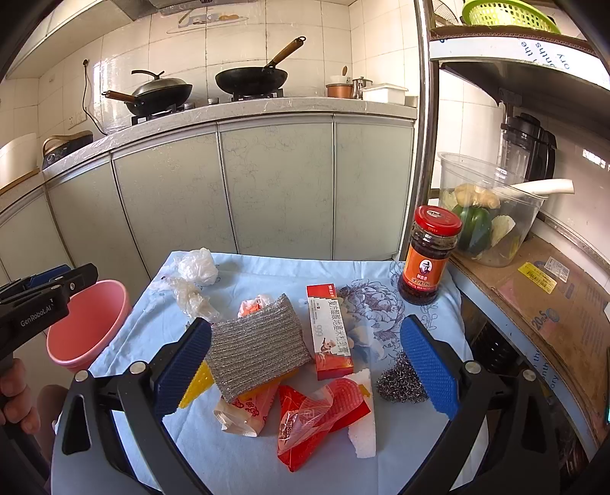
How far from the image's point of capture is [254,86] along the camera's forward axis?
2.466ft

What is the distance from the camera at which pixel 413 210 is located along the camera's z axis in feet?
1.46

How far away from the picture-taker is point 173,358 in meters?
0.07

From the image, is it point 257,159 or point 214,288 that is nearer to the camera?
point 214,288

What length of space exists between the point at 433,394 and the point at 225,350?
18.5cm

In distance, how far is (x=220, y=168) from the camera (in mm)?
708

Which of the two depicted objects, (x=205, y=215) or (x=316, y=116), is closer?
(x=316, y=116)

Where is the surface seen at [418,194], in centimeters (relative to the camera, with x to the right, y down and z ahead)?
(22.4, -11.3, 42.2)

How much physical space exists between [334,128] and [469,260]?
639mm

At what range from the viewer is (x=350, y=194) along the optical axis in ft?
2.98

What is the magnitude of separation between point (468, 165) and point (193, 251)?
1.856 ft

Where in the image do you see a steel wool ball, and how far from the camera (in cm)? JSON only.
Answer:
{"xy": [400, 380], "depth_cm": 20.0}

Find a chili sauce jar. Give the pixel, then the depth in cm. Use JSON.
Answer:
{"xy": [428, 255], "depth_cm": 27.2}

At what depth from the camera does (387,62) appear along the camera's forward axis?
2.662 feet

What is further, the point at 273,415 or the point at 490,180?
the point at 490,180

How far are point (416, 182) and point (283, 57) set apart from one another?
649mm

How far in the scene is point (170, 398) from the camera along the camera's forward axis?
0.06 m

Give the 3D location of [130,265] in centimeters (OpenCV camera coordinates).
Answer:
(-70.8, 5.9, 75.9)

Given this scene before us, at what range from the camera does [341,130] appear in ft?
2.49

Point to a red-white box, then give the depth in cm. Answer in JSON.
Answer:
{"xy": [331, 331], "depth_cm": 26.6}
